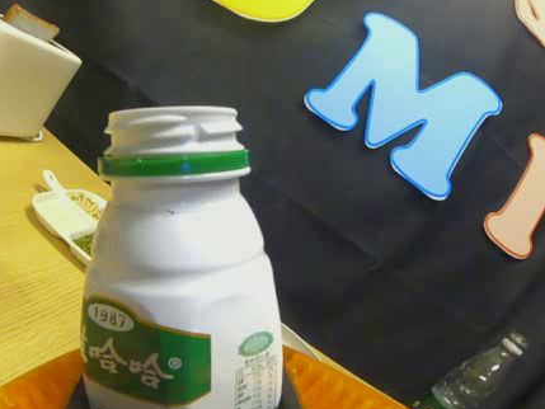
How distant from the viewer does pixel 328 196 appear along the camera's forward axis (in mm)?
747

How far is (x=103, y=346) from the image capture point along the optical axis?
0.09 metres

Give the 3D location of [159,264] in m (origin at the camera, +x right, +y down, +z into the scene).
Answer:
(-0.024, 0.015, 0.087)

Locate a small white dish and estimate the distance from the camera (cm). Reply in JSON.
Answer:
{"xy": [70, 212], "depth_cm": 42.9}

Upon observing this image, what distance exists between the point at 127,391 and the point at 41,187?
474 millimetres

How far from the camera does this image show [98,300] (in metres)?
0.09

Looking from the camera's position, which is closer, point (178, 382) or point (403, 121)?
point (178, 382)

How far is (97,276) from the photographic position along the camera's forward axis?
0.09m

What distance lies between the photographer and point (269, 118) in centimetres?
73.1

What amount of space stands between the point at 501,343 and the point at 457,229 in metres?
0.43

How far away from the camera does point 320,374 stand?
12.5 centimetres

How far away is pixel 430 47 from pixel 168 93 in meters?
0.52

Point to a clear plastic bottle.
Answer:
(473,380)

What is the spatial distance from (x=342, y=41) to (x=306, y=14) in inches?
3.49

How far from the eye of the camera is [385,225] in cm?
75.5

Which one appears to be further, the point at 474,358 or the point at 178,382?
the point at 474,358

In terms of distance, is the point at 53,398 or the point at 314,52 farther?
the point at 314,52

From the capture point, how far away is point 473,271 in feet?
2.52

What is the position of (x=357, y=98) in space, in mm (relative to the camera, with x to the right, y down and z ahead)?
(162, -218, 731)
